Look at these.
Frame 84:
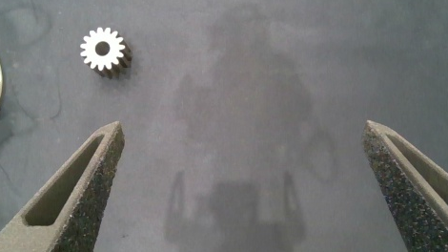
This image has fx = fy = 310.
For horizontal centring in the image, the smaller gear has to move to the right.
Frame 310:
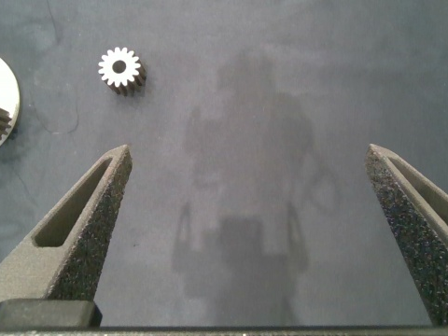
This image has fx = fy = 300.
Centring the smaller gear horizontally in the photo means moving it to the right.
